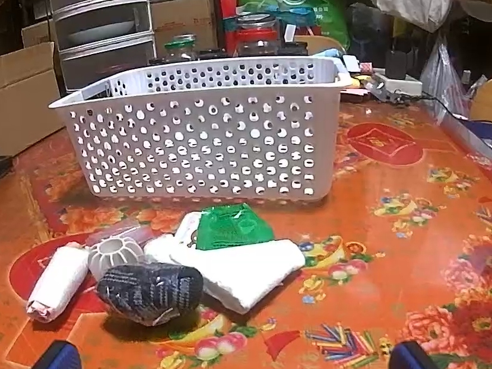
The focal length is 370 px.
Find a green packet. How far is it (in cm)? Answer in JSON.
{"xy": [233, 227], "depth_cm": 30.9}
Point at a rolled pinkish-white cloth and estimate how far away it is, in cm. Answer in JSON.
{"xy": [58, 282], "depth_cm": 24.9}
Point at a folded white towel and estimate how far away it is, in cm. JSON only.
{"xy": [240, 267], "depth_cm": 24.6}
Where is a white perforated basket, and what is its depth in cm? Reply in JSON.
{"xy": [204, 137], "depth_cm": 31.6}
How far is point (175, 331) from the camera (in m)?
0.24
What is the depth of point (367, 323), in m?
0.23
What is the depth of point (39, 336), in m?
0.24
